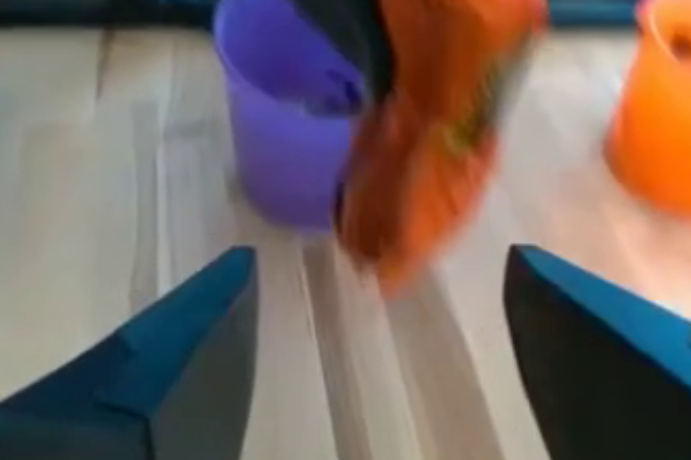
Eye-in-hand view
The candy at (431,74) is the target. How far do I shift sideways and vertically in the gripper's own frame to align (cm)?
It's 0.7 centimeters right and 2.8 centimeters up in the gripper's frame.
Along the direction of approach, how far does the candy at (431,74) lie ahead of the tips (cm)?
1.9 centimeters or so.
